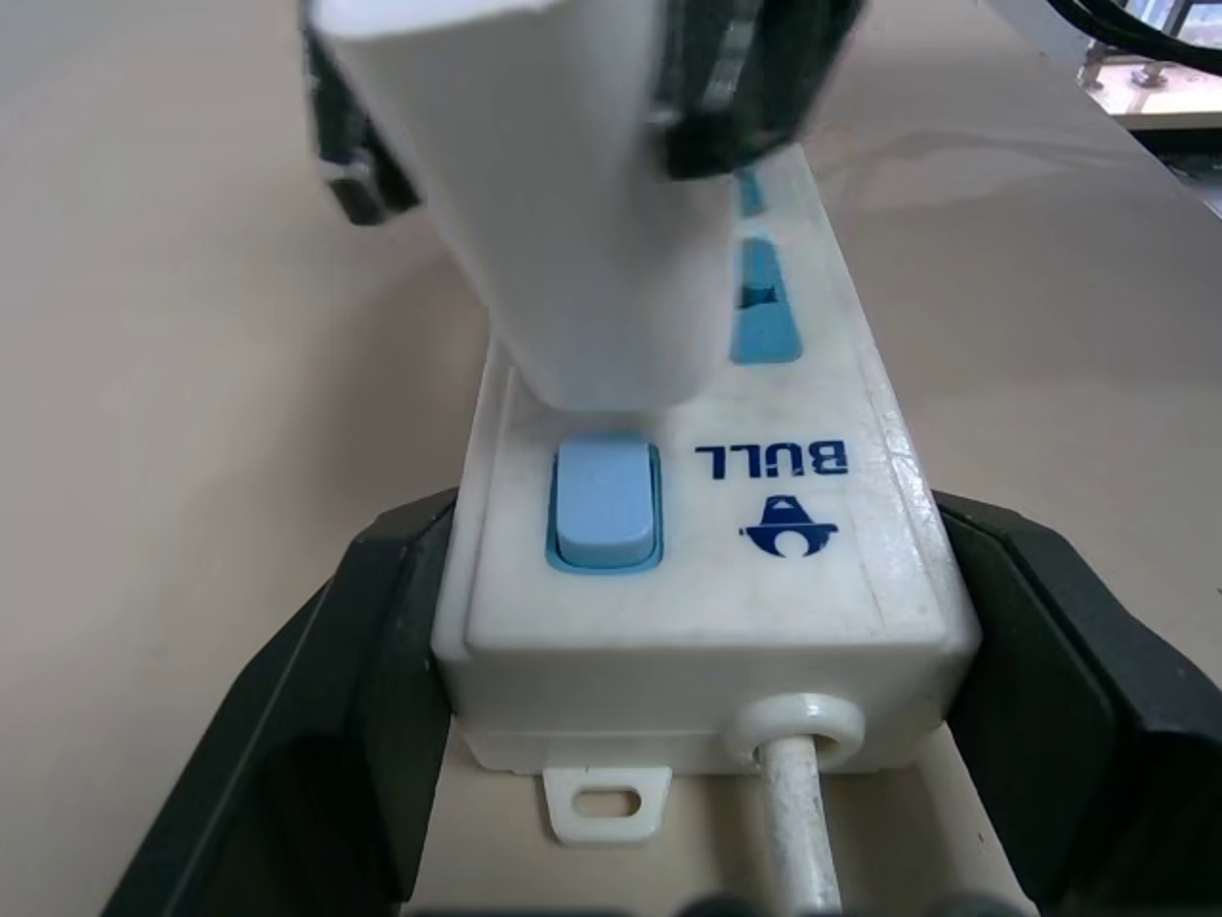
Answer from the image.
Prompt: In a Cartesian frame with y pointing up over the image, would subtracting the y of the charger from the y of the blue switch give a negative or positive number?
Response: negative

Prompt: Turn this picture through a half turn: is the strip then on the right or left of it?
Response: left

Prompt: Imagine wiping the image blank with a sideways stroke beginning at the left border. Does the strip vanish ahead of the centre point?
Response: no

